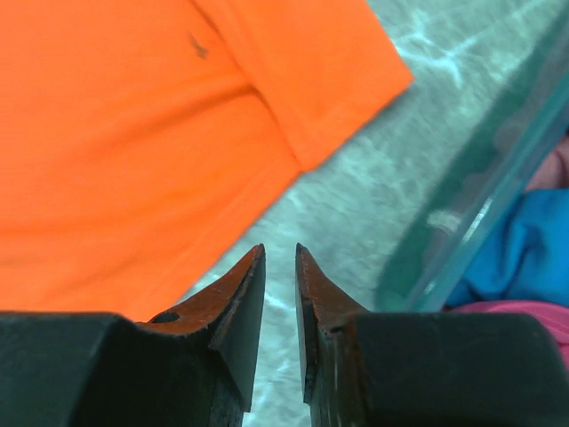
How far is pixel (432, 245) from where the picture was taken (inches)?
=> It's roughly 9.3 inches from the lens.
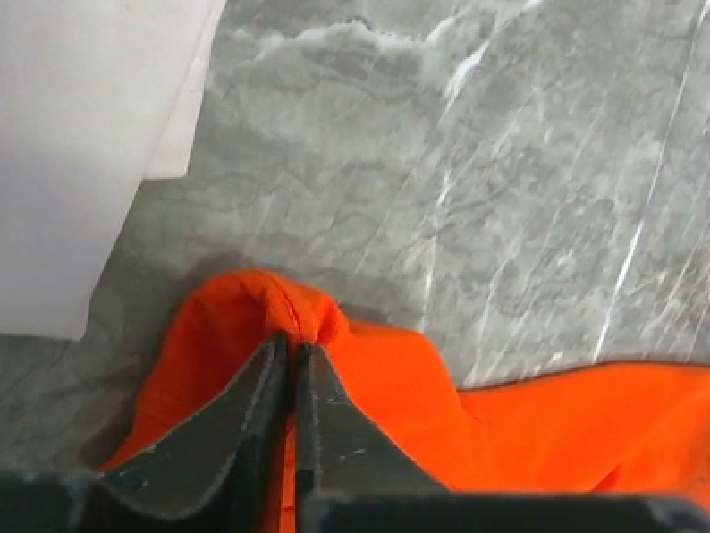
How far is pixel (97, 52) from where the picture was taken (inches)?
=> It's roughly 4.3 inches from the lens.
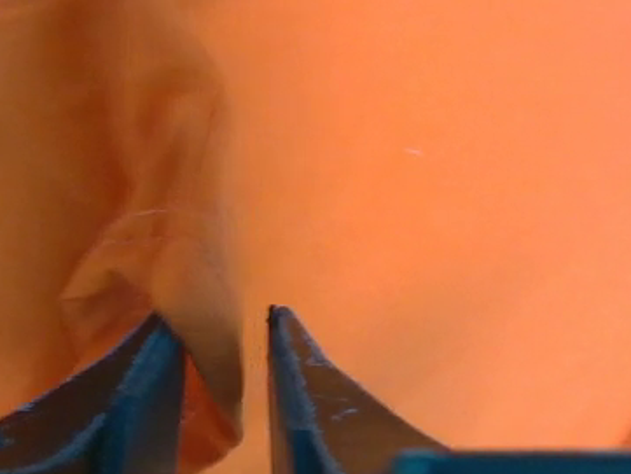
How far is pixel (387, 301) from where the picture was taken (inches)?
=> It's roughly 8.3 inches from the lens.
